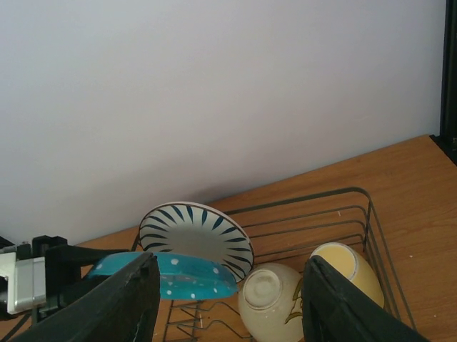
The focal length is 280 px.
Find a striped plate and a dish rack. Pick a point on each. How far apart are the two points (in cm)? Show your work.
Striped plate: at (186, 228), depth: about 46.1 cm
Dish rack: at (284, 229), depth: about 53.7 cm
Gap across the image: about 17.8 cm
Depth gap = 53.7 - 46.1 = 7.6 cm
Distance = sqrt(gap across the image^2 + depth gap^2) = sqrt(17.8^2 + 7.6^2) = 19.4 cm
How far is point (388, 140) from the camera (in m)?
0.564
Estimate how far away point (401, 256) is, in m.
0.409
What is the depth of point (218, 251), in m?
0.472
